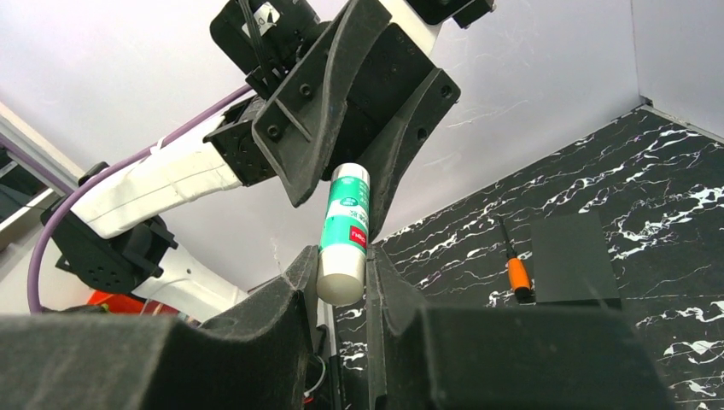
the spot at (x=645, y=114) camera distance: 0.699 metres.
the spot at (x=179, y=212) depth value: 0.768 metres.
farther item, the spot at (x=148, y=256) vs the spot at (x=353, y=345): The spot at (x=353, y=345).
